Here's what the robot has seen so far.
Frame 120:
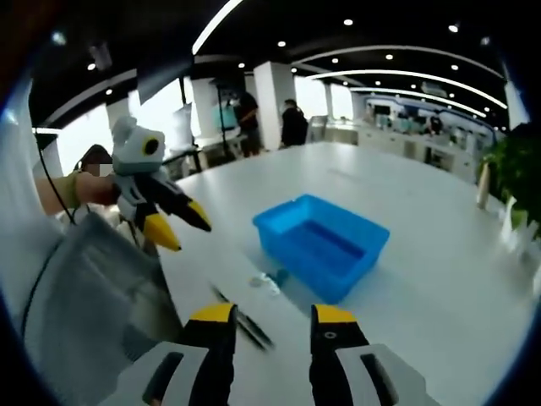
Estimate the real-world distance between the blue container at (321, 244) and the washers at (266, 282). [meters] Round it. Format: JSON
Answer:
{"estimate_m": 0.11}
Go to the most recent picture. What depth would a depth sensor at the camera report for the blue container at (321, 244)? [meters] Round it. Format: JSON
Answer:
{"estimate_m": 0.29}
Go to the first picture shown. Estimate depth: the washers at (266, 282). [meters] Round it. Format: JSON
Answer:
{"estimate_m": 0.23}
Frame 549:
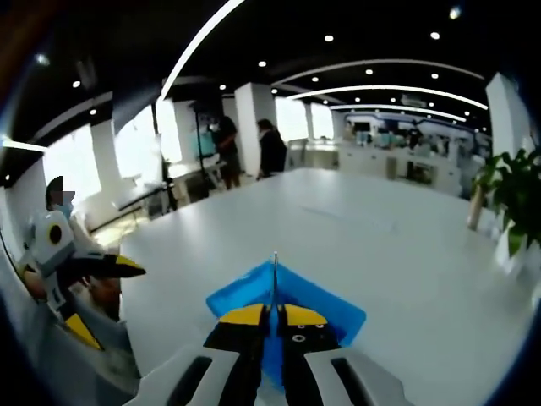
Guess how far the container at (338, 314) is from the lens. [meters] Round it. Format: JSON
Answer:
{"estimate_m": 0.20}
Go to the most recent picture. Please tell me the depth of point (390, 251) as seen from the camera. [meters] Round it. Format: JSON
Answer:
{"estimate_m": 0.33}
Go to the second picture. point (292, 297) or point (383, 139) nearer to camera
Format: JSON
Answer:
{"estimate": "point (292, 297)"}
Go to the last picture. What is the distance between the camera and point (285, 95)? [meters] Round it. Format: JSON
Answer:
{"estimate_m": 4.35}
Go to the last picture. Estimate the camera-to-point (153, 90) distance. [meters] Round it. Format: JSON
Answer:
{"estimate_m": 0.48}
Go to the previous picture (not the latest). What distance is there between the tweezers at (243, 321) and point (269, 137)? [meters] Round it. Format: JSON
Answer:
{"estimate_m": 4.25}
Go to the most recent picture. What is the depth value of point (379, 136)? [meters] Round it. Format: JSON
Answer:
{"estimate_m": 4.21}
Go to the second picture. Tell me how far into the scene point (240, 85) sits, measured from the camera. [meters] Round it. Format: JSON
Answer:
{"estimate_m": 3.32}
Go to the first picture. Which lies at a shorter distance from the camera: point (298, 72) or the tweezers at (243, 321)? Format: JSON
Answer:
{"estimate": "tweezers at (243, 321)"}
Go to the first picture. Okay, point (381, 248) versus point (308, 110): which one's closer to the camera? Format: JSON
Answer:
{"estimate": "point (381, 248)"}
